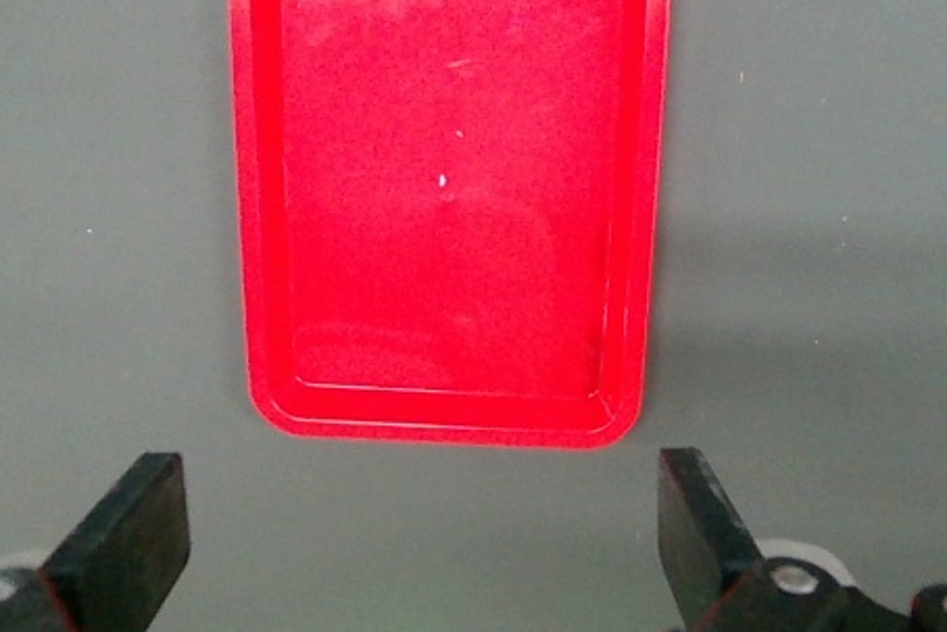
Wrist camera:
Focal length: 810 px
Question: Give the pixel coordinates of a red tray. Answer "null" if you can't see it.
Answer: (449, 188)

